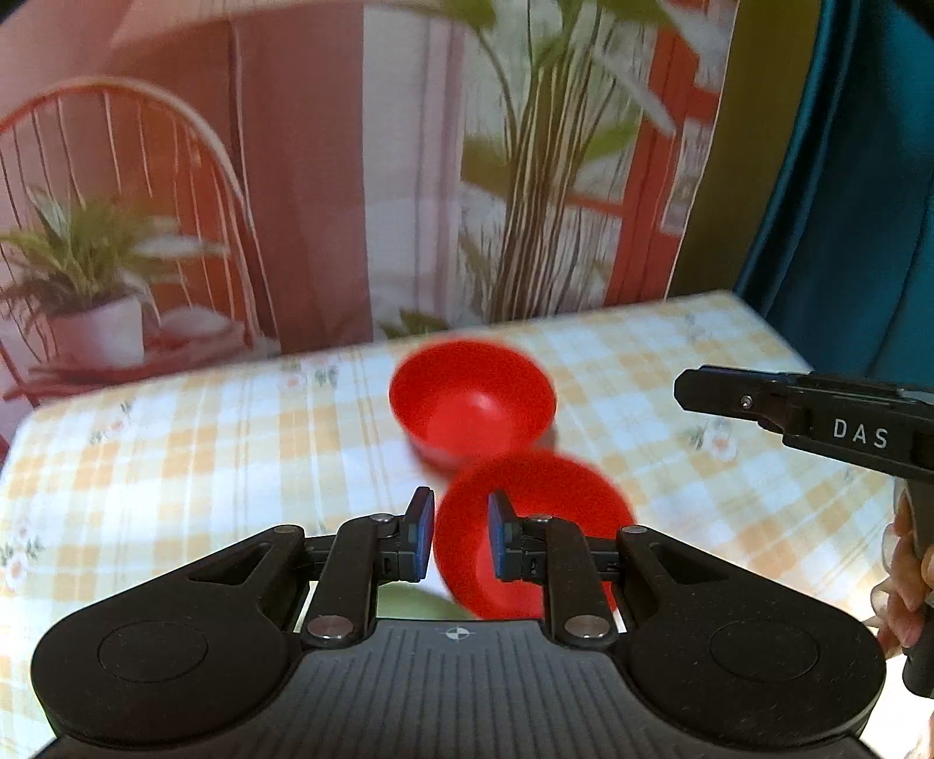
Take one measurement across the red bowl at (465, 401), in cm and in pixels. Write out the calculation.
Real size ≈ 11.5 cm
Opposite edges: (398, 420), (546, 375)
Size in the image = √((546 − 398)² + (420 − 375)²) = 155 px
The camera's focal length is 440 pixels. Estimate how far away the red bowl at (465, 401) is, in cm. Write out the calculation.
Distance from the camera = focal length × real size / size in the image = 440 × 11.5 / 155 = 32.6 cm
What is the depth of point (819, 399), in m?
0.111
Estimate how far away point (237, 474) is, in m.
0.305
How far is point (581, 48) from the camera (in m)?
0.304
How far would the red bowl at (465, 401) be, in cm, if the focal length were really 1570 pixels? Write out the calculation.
Distance from the camera = focal length × real size / size in the image = 1570 × 11.5 / 155 = 116.5 cm
